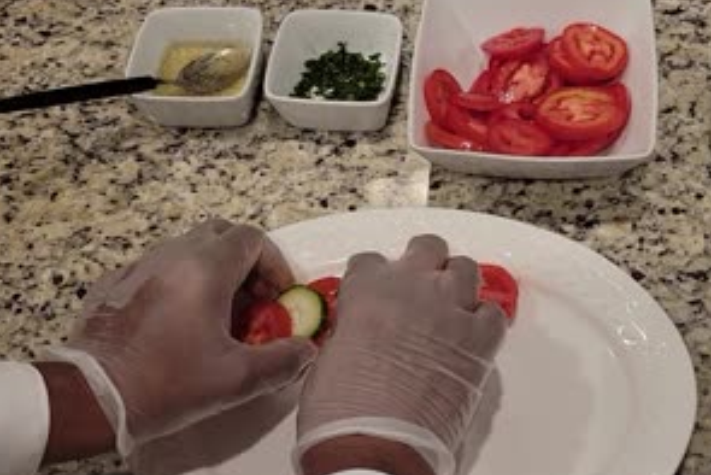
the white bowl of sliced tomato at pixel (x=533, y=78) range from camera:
969 mm
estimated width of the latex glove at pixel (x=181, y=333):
91 mm
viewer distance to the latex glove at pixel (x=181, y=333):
787 mm
